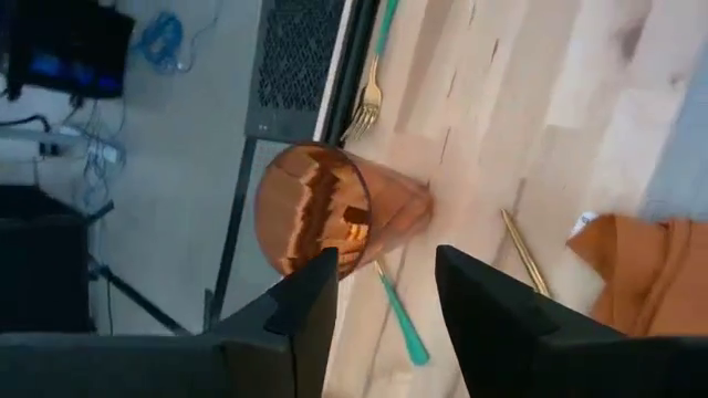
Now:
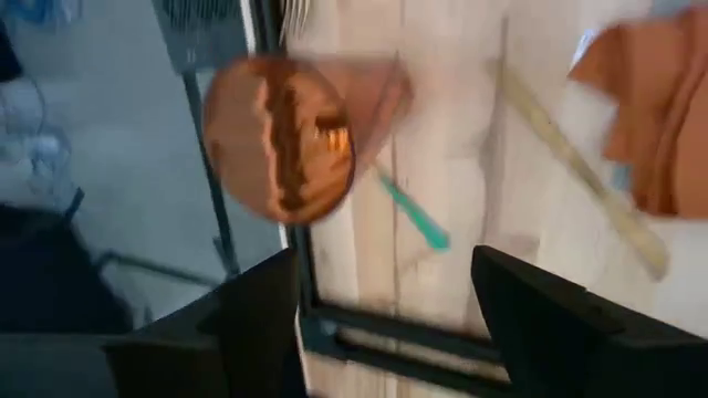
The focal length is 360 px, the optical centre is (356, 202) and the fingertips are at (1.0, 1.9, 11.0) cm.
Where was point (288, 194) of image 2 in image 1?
[300, 258]
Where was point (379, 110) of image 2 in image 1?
[399, 218]
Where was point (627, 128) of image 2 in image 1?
[610, 304]
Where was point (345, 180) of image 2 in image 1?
[351, 263]
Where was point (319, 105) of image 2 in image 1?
[353, 197]
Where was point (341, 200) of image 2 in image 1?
[342, 275]
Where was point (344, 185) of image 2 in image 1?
[349, 266]
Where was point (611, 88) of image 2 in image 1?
[600, 266]
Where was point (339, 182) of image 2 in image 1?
[344, 264]
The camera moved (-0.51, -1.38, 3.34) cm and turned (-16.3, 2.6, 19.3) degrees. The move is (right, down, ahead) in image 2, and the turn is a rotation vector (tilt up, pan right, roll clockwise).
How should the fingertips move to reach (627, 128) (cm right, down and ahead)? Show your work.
In image 1: (610, 304)
Lens distortion: small
With the camera's turn undone = (610, 304) rotated by (16.3, -2.6, -19.3) degrees = (587, 117)
Shift in x = 587 − 627 = -40 px
Pixels from centre = 587 − 356 = 231 px
Depth = (focal length × move right − pixels from centre × move ahead) / shift = (360 × (-0.51) − 231 × 3.34) / (-40) = (-183.6 − 771.54) / (-40) = -955.14 / (-40) = 23.9 cm
Right of the camera ≈ 18.3 cm
Down from the camera ≈ -5.0 cm
Offset = (right, down, depth) − fingertips = (18.3, -5.0, 23.9) − (1.0, 1.9, 11.0) = (17.3, -6.9, 12.9) cm
Between the fingers? no
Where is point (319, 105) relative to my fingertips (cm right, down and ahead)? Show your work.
In image 1: (353, 197)
Lens distortion: small
With the camera's turn undone = (353, 197) rotated by (16.3, -2.6, -19.3) degrees = (317, 97)
Shift in y = 97 − 105 = -8 px, too small to triangulate
Depth by eye ≈ 16.2 cm
Right of the camera = (x − centre x) × depth / focal length = (319 − 356) × 16.2 / 360 = -1.7 cm
Down from the camera = (y − centre y) × depth / focal length = (105 − 202) × 16.2 / 360 = -4.4 cm
Offset = (right, down, depth) − fingertips = (-1.7, -4.4, 16.2) − (1.0, 1.9, 11.0) = (-2.7, -6.3, 5.2) cm
Between the fingers? no
